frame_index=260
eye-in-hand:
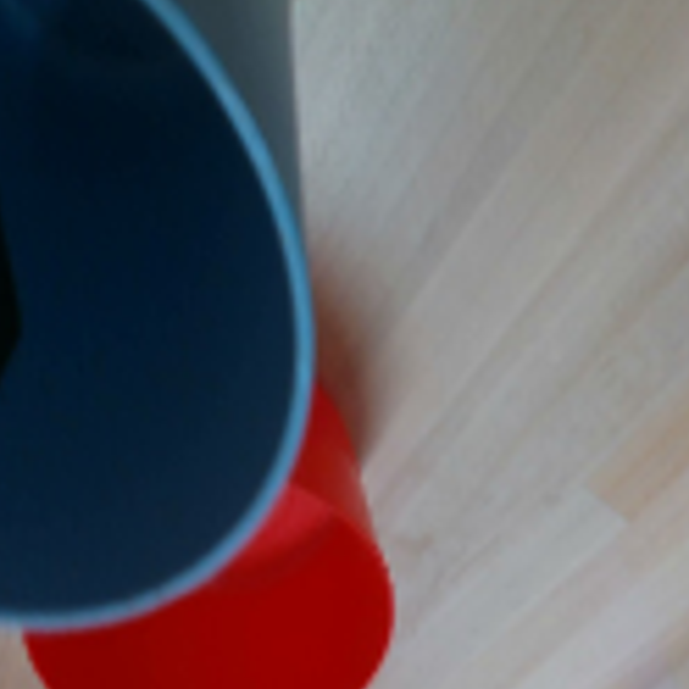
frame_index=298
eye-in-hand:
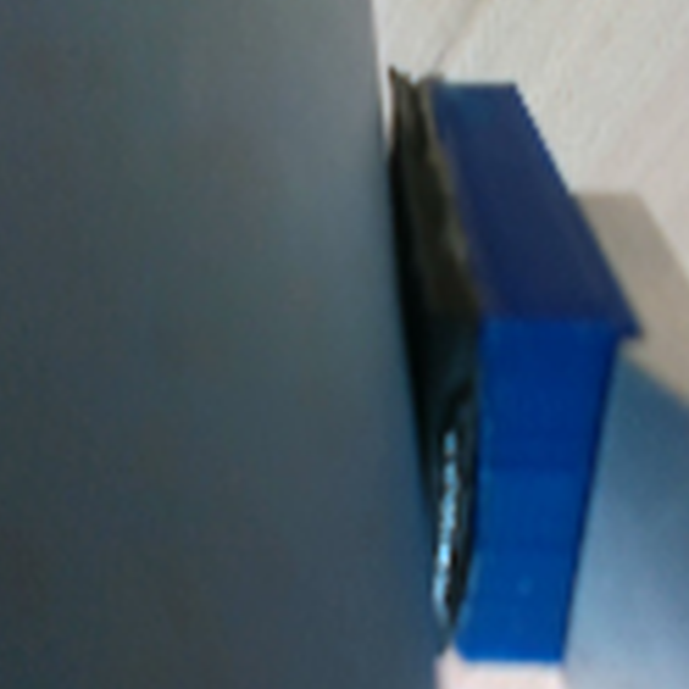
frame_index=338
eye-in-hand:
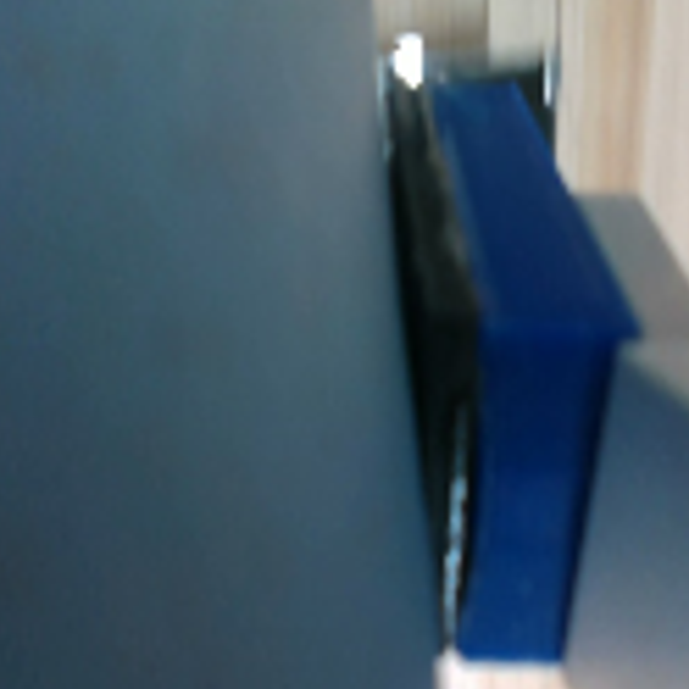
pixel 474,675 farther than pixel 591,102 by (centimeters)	8
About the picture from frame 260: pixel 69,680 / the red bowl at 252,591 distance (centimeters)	7
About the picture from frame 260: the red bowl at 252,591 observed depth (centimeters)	27
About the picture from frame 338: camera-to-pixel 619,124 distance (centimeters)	30
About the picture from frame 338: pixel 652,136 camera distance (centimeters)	30
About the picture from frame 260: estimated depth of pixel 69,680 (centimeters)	23
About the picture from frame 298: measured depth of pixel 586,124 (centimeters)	19
